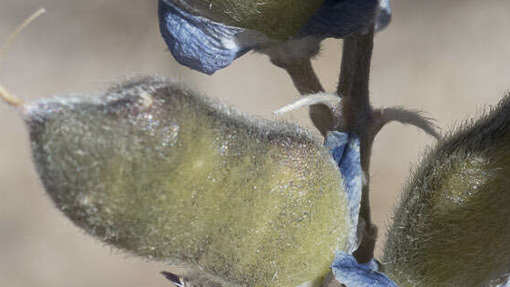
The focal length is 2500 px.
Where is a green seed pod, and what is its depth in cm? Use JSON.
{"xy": [196, 190], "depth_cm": 11.6}
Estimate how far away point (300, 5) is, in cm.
11.9
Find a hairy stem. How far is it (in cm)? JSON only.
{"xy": [359, 108], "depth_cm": 12.3}
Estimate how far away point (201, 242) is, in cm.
11.7
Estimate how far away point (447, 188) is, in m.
0.12
